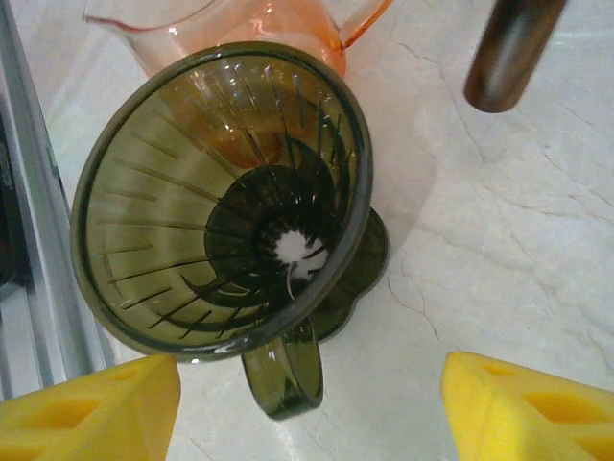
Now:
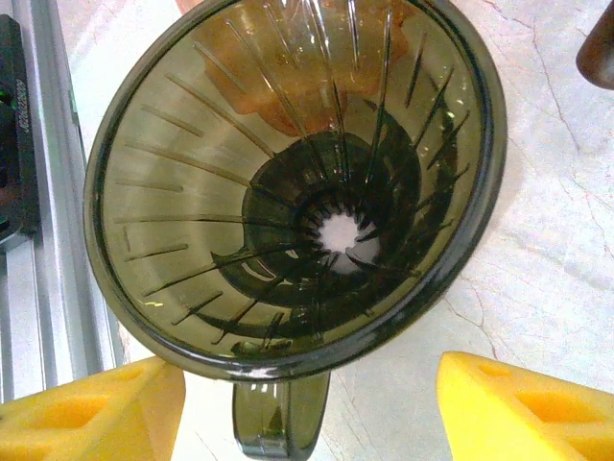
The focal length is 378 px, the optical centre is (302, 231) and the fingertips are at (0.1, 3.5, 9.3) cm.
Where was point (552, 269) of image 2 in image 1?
[473, 258]
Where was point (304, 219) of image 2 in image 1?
[260, 244]
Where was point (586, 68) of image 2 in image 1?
[472, 98]
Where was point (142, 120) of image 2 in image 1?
[115, 170]
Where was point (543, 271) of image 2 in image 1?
[466, 260]
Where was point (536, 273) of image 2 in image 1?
[461, 263]
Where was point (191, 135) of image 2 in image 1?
[157, 180]
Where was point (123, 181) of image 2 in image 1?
[102, 220]
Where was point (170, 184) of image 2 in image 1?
[143, 220]
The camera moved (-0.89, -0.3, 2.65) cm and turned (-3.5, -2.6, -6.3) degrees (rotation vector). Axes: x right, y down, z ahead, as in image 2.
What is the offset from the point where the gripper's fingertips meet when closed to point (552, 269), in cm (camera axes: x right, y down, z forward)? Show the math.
Same point in image 1: (473, 258)
Lens distortion: small
With the camera's turn undone = (473, 258) rotated by (3.5, 2.6, 6.3) degrees = (491, 255)
Parallax in x = 491 - 552 = -61 px
Pixels from centre = 491 - 302 = 189 px
Depth = (focal length × move right - pixels from centre × move ahead) / parallax = (378 × (-0.89) - 189 × 2.65) / (-61) = (-336.42 - 500.85) / (-61) = -837.27 / (-61) = 13.7 cm
Right of the camera = (x - centre x) × depth / focal length = (552 - 302) × 13.7 / 378 = 9.1 cm
Down from the camera = (y - centre y) × depth / focal length = (269 - 231) × 13.7 / 378 = 1.4 cm
From the fingertips = (right, down, depth) - fingertips = (9.1, 1.4, 13.7) - (0.1, 3.5, 9.3) = (9.0, -2.1, 4.4) cm
Would the fingertips close on that exact spot? no
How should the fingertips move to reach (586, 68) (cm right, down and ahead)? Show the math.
Same point in image 1: (472, 98)
Lens distortion: small
With the camera's turn undone = (472, 98) rotated by (3.5, 2.6, 6.3) degrees = (513, 90)
Parallax in x = 513 - 586 = -73 px
Pixels from centre = 513 - 302 = 211 px
Depth = (focal length × move right - pixels from centre × move ahead) / parallax = (378 × (-0.89) - 211 × 2.65) / (-73) = (-336.42 - 559.15) / (-73) = -895.57 / (-73) = 12.3 cm
Right of the camera ≈ 9.4 cm
Down from the camera ≈ -5.4 cm
From the fingertips = (right, down, depth) - fingertips = (9.4, -5.4, 12.3) - (0.1, 3.5, 9.3) = (9.3, -8.9, 3.0) cm
Would the fingertips close on that exact spot? no
